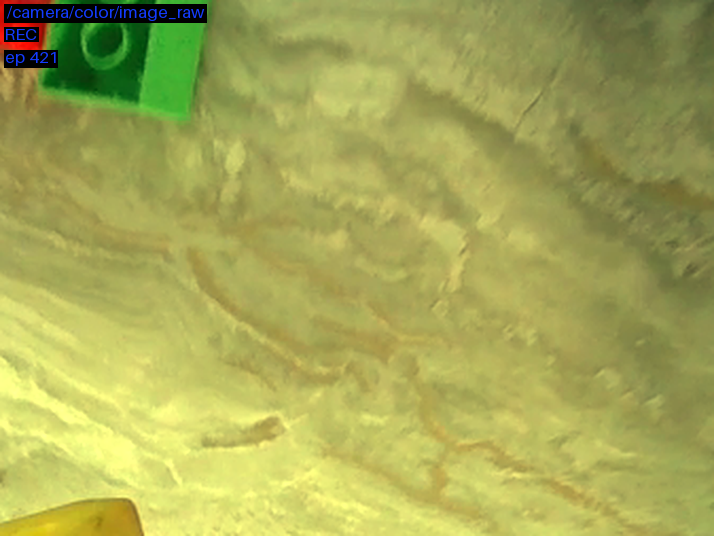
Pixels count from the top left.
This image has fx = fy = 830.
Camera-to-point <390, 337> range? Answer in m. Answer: 0.204 m
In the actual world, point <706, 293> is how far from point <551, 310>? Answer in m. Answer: 0.035 m
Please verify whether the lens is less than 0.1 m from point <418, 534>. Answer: no
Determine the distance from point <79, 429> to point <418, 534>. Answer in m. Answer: 0.099 m
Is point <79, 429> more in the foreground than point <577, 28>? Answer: no
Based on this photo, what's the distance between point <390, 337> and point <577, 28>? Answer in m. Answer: 0.086 m
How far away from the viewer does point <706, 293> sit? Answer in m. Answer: 0.176 m
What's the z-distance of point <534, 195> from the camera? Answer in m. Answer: 0.190 m
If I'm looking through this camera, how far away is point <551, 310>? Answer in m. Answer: 0.189 m
